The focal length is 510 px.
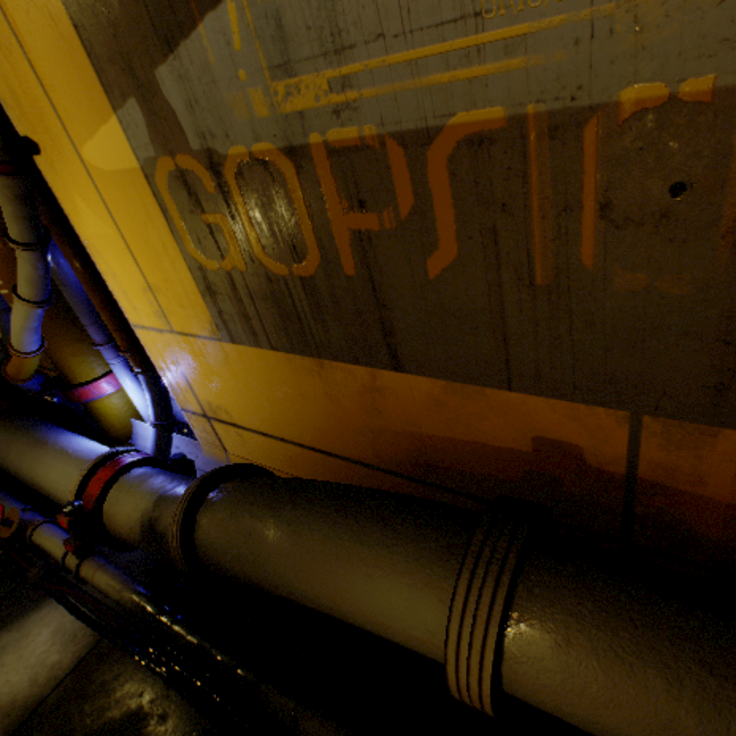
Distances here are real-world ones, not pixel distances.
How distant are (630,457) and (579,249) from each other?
1.19 metres

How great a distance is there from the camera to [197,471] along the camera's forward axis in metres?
5.84

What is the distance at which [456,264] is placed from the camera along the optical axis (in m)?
2.52

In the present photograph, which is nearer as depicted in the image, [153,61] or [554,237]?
[554,237]

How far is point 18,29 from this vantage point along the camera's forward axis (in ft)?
10.6

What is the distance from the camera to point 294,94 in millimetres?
2450

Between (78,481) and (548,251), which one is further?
(78,481)

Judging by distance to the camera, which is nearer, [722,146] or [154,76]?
[722,146]

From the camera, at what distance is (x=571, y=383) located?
8.42 feet

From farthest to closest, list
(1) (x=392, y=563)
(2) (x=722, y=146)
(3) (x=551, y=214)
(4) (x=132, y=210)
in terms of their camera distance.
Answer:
(4) (x=132, y=210) → (1) (x=392, y=563) → (3) (x=551, y=214) → (2) (x=722, y=146)

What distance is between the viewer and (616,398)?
2482 mm

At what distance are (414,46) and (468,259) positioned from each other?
91 centimetres

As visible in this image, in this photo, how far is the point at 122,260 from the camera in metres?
4.25

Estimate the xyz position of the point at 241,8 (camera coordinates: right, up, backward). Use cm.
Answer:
(-57, 162, -234)

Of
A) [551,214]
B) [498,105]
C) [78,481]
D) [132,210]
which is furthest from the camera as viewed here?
[78,481]

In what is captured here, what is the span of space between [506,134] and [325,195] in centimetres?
102

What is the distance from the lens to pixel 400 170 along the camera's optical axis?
93.9 inches

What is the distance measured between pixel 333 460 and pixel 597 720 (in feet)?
9.00

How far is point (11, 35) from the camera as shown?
3.31 m

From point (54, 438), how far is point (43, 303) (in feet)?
6.21

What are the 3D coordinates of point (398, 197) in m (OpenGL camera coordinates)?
(0.15, 0.82, -2.47)

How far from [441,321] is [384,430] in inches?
46.4

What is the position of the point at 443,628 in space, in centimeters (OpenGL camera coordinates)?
(33, -116, -223)
